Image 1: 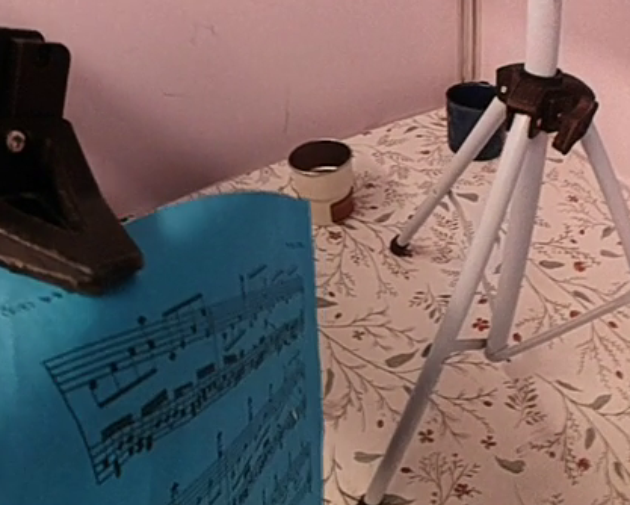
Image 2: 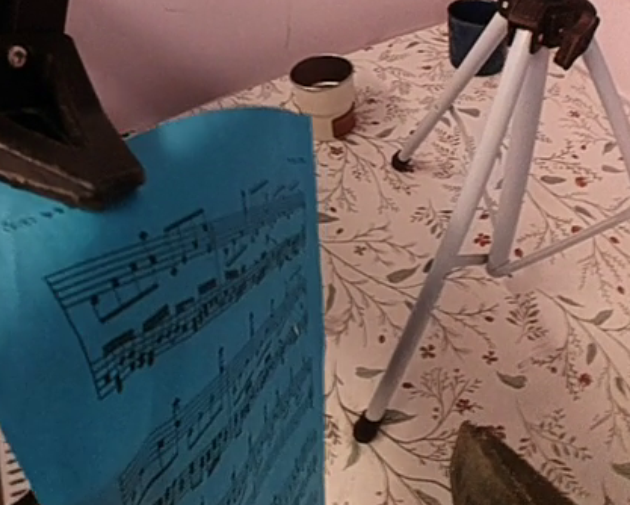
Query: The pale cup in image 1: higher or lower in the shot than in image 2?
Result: lower
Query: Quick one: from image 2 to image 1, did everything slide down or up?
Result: down
